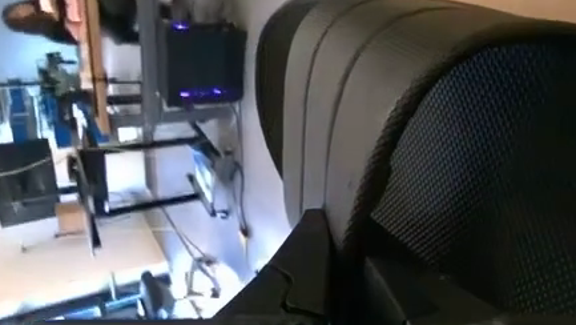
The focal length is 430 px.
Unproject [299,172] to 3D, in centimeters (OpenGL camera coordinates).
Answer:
(0.4, -0.3, -12.4)

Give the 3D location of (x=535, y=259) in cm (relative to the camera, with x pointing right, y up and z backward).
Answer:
(7.8, -3.0, -13.2)

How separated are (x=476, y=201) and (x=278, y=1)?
220.1 cm

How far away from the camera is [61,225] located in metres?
2.706

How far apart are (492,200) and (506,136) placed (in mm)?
22

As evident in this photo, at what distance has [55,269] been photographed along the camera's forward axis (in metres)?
4.501

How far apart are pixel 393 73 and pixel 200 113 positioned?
299.3 centimetres

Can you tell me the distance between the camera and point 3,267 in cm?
445.7

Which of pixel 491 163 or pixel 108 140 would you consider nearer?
pixel 491 163

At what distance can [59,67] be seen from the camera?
2738 millimetres

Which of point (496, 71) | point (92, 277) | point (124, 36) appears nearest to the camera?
point (496, 71)

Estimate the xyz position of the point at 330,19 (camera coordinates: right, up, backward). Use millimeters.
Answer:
(12, 41, -122)

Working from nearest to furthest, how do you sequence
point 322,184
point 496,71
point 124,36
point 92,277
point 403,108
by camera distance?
point 403,108 → point 322,184 → point 496,71 → point 124,36 → point 92,277

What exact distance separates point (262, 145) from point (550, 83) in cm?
249.4

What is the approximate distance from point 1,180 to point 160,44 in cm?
122.6

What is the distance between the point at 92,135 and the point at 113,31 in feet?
2.401

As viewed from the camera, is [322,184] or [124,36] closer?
[322,184]

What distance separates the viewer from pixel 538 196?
0.444 ft

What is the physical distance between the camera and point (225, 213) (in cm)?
321.6

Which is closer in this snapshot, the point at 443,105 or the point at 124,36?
the point at 443,105

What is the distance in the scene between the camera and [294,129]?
0.434 ft

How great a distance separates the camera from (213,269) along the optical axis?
369.1cm

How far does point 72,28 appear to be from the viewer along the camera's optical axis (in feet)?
8.257
